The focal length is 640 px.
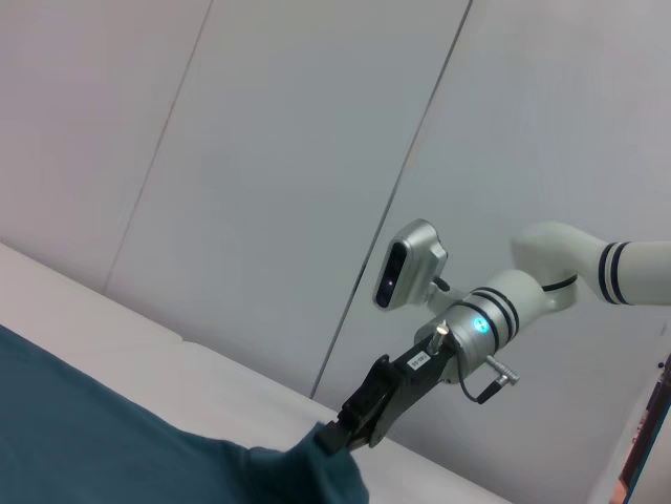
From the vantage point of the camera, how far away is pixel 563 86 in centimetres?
84.8

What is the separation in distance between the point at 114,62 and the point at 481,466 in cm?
83.3

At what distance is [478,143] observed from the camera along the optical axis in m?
0.877

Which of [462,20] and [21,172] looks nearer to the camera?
[462,20]

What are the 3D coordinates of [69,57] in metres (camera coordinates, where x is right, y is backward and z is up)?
(-0.429, -1.068, 0.330)

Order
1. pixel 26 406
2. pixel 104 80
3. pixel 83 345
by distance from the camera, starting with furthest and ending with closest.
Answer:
pixel 104 80 → pixel 83 345 → pixel 26 406

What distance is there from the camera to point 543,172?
0.853 m

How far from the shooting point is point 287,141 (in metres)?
0.958

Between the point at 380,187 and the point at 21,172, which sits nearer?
the point at 380,187

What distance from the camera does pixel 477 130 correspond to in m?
0.878

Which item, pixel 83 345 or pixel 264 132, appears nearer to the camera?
pixel 83 345

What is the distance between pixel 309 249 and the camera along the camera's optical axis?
3.102ft

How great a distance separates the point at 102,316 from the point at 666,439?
7.967ft

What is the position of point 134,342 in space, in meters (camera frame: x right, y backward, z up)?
(-0.256, -0.847, -0.114)

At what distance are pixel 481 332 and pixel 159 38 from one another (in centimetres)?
72.1

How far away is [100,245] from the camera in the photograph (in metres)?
1.048

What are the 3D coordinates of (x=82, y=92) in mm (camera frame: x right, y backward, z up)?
(-405, -1060, 269)

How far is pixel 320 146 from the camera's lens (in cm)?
94.3

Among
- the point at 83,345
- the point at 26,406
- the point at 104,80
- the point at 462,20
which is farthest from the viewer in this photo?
the point at 104,80

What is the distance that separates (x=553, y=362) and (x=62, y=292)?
2.295 ft

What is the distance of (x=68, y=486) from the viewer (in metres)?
0.456

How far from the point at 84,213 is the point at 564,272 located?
2.490 feet

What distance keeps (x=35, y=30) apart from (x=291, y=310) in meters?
0.651
